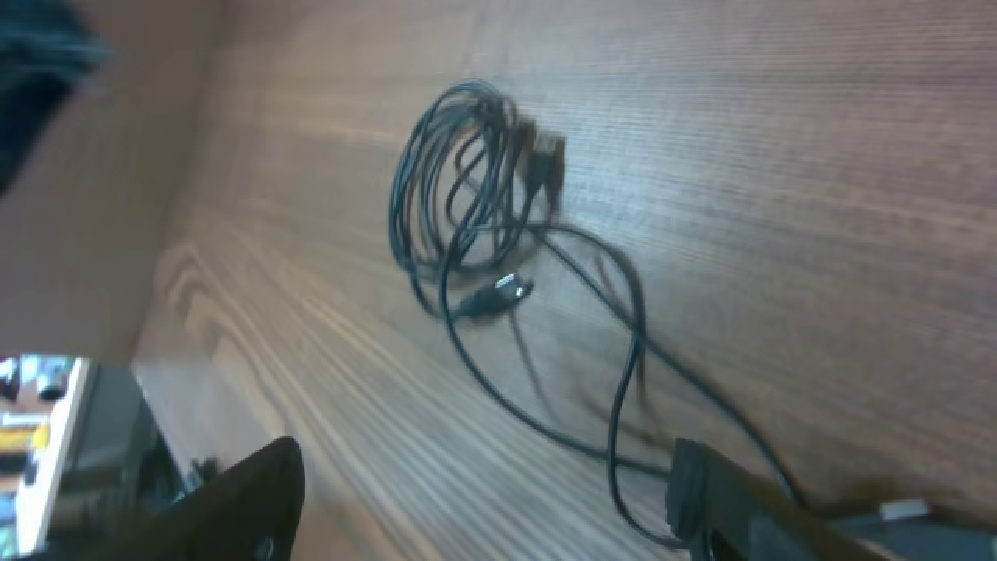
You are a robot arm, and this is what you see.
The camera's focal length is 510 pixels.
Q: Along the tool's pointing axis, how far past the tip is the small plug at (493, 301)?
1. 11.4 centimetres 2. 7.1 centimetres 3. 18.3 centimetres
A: 3
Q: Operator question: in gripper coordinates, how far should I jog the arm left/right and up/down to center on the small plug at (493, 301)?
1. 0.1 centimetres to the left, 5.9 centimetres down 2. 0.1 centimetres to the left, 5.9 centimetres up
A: 1
